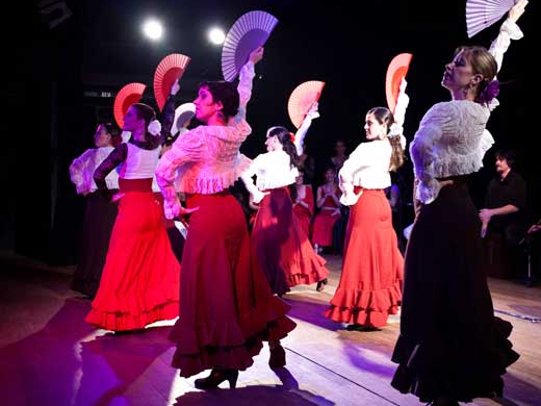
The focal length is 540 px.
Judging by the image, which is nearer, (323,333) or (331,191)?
(323,333)

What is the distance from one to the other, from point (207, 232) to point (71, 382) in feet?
4.07

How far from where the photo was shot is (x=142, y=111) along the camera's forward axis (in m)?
4.18

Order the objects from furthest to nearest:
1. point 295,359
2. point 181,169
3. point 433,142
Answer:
point 295,359 > point 181,169 > point 433,142

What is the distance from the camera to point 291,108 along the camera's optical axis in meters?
5.52

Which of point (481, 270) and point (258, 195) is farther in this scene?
point (258, 195)

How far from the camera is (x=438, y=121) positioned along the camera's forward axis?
7.56 feet

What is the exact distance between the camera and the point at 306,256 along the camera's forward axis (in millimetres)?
5688

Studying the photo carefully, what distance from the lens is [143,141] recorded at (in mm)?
4206

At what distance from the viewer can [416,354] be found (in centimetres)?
234

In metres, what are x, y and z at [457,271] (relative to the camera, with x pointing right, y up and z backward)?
(0.81, -0.30, -2.33)

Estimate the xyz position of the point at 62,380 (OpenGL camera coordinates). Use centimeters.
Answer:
(-124, -106, -322)

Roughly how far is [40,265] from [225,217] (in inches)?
254

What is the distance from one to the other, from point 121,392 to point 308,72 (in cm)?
736

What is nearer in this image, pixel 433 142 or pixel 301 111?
pixel 433 142

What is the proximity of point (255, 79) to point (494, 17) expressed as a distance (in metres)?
7.23

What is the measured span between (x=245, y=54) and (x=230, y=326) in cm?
184

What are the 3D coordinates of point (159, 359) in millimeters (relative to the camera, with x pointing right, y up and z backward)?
(-737, -1041, -3589)

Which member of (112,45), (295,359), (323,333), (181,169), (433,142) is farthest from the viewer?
(112,45)

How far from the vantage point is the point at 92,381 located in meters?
3.19

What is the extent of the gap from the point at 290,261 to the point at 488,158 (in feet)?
12.5

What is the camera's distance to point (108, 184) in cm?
589

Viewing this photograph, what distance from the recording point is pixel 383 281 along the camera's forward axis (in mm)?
4149
